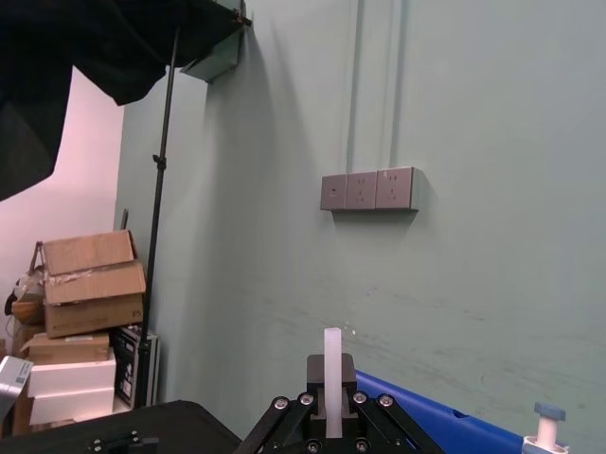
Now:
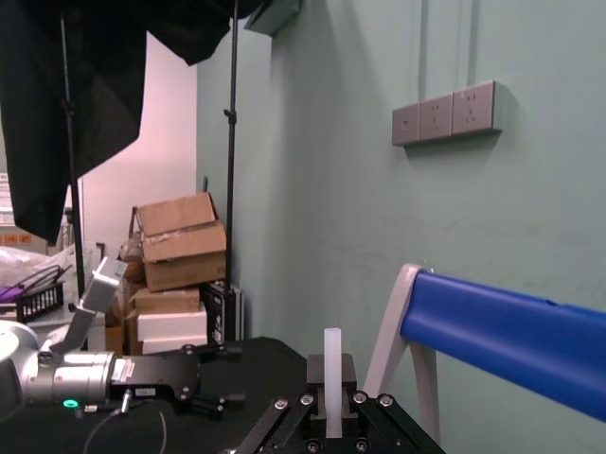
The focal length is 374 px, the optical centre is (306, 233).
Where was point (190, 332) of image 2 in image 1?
[95, 384]
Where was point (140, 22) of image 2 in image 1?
[66, 55]
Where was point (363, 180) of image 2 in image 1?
[291, 237]
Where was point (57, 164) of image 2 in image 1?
out of view
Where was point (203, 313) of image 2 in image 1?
[111, 362]
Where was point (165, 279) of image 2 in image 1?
[69, 323]
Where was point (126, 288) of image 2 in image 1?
[18, 331]
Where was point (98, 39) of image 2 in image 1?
[14, 66]
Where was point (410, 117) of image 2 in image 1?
[338, 186]
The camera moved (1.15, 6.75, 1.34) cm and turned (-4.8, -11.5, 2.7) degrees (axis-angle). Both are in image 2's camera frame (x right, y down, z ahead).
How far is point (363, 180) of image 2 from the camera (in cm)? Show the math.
Match in image 1: (291, 237)
Lens distortion: small
Corrected for the turn = (291, 237) rotated by (4.8, 11.5, -2.7) degrees = (366, 204)
Parallax in y = 204 - 180 = 24 px
Pixels from centre = 204 - 233 = -29 px
Depth = (focal length × move down - pixels from centre × move ahead) / parallax = (374 × 6.75 - (-29) × 1.34) / 24 = (2524.5 - (-38.86)) / 24 = 2563.36 / 24 = 106.8 cm
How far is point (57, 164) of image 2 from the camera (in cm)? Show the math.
Match in image 1: out of view, so can't triangulate
Estimated depth ≈ 111.3 cm
